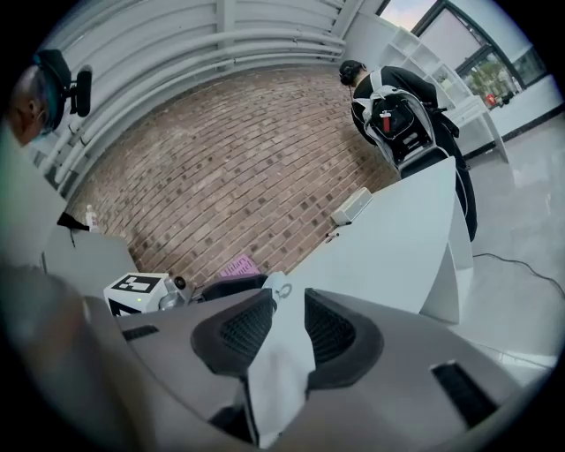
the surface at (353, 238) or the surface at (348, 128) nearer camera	The surface at (353, 238).
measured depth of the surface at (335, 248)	554 millimetres.
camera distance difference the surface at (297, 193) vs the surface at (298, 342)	551 millimetres.
